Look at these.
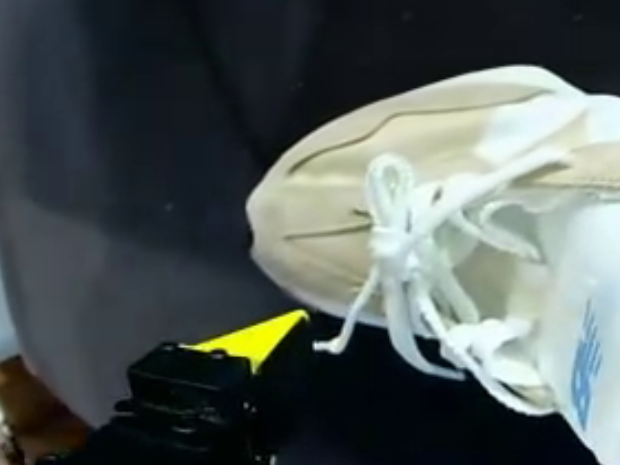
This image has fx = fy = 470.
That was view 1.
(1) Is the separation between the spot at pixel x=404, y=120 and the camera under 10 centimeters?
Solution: Nope
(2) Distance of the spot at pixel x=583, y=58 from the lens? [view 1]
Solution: 16.7 centimeters
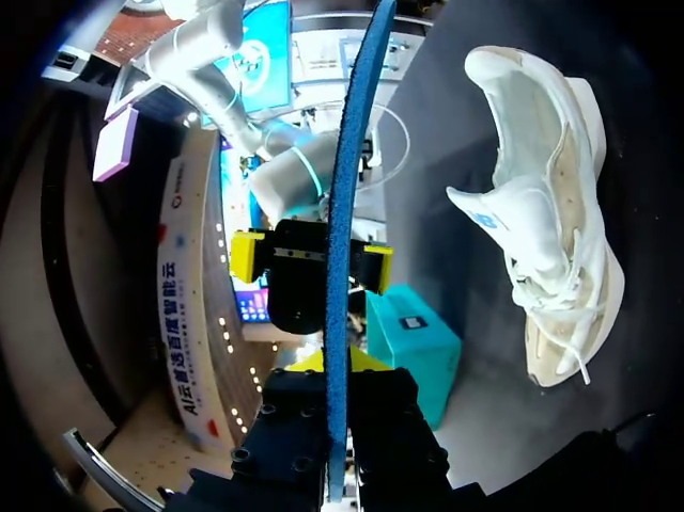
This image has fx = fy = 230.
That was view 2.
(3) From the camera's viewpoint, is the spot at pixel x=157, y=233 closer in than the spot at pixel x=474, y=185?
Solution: Nope
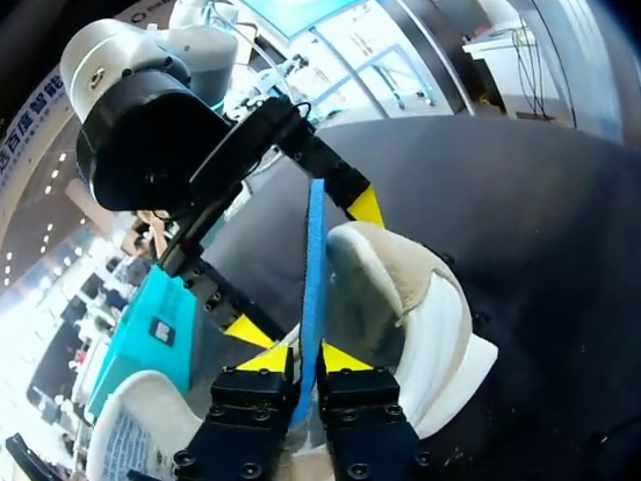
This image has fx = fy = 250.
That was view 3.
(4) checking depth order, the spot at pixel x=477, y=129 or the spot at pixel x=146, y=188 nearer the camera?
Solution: The spot at pixel x=146, y=188
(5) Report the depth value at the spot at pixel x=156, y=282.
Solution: 46.5 centimeters
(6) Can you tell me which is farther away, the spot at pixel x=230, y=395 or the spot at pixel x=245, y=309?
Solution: The spot at pixel x=245, y=309
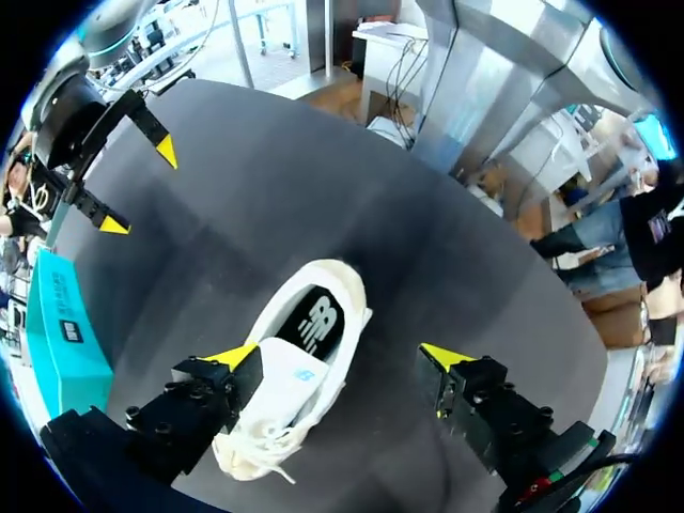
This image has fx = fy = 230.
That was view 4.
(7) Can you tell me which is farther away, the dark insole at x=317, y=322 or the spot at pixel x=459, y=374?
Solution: The dark insole at x=317, y=322
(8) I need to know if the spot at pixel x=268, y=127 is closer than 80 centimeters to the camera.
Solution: Yep
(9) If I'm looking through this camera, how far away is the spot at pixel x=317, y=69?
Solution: 148.2 centimeters
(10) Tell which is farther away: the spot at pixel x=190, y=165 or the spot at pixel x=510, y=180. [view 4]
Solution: The spot at pixel x=510, y=180
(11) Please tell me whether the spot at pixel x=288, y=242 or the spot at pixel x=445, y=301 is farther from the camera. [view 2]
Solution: The spot at pixel x=445, y=301
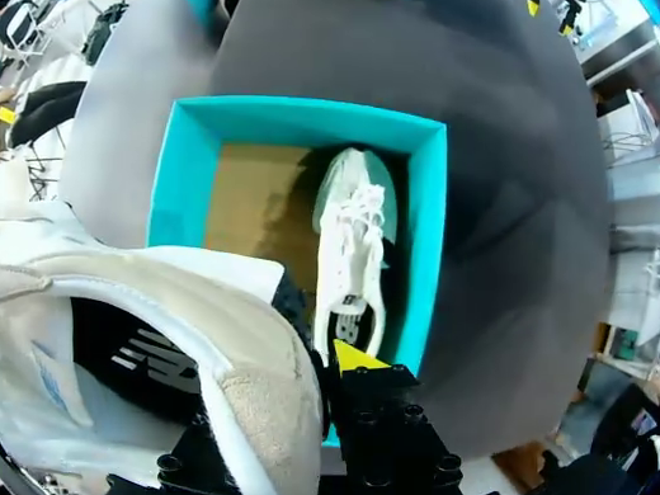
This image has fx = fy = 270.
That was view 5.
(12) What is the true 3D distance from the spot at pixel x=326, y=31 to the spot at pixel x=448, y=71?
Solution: 23.6 centimeters
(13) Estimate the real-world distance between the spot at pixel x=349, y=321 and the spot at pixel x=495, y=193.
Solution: 32.7 centimeters
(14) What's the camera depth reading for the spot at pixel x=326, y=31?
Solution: 37.2 centimeters
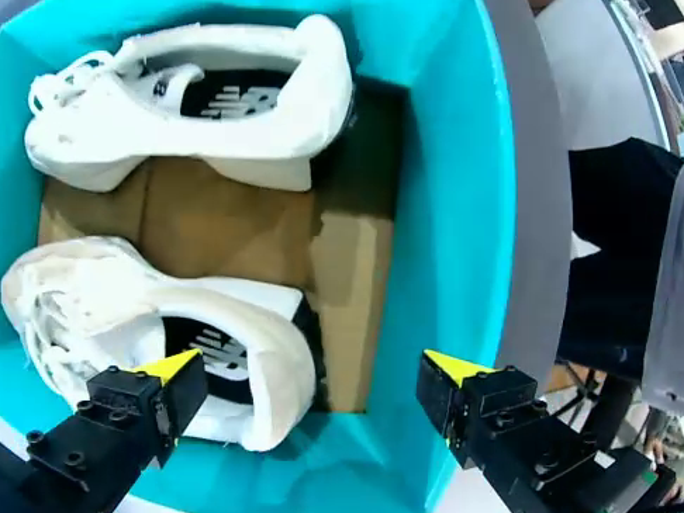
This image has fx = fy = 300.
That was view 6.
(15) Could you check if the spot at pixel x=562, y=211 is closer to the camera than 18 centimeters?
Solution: Nope
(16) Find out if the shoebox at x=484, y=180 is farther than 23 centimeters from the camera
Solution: Nope
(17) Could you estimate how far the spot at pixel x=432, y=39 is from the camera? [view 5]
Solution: 38.0 centimeters
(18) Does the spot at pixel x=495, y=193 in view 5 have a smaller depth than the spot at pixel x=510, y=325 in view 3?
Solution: Nope
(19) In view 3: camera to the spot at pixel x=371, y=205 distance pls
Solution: 13.2 centimeters
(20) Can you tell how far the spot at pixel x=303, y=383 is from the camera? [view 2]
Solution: 7.5 centimeters
